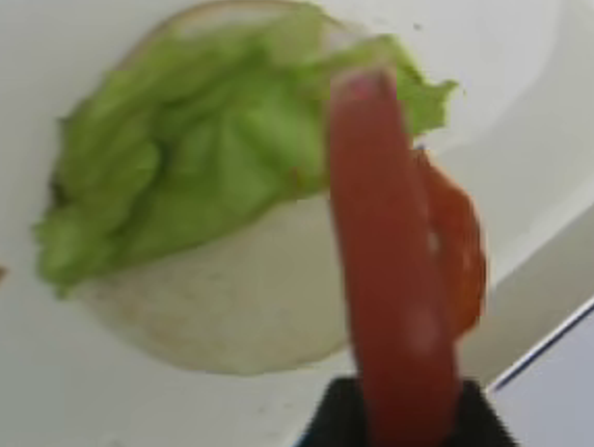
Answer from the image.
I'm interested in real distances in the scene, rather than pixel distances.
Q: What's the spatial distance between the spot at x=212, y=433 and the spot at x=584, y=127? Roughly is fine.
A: 13 centimeters.
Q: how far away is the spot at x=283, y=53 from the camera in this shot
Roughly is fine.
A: 22 centimeters.
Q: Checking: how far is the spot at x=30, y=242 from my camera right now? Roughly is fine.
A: 24 centimeters.
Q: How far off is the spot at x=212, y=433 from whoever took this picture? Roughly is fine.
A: 27 centimeters.
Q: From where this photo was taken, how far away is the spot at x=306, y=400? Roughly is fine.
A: 27 centimeters.
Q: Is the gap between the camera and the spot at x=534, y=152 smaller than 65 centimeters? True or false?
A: True.
